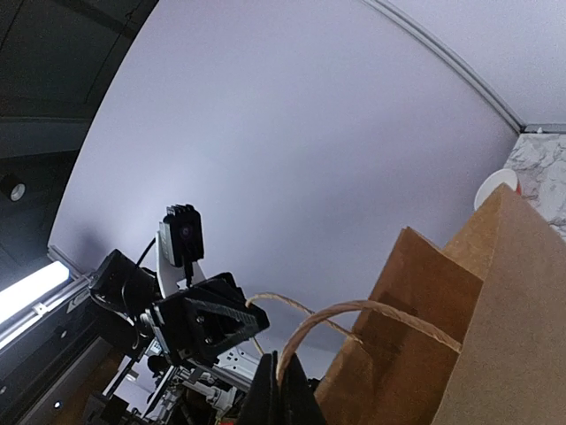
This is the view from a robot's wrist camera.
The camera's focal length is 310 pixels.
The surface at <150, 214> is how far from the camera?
Roughly 0.74 metres from the viewpoint.

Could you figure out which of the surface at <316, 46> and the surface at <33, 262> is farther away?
I'd go with the surface at <33, 262>.

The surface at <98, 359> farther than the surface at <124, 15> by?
About 2.08 metres.

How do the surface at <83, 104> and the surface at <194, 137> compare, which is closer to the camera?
The surface at <194, 137> is nearer the lens.

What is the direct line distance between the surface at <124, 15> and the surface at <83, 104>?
I get 1.06 metres.

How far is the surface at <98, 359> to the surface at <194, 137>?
The distance is about 5.76 metres.

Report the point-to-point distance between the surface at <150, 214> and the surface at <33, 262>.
About 3.69 metres, straight-line.

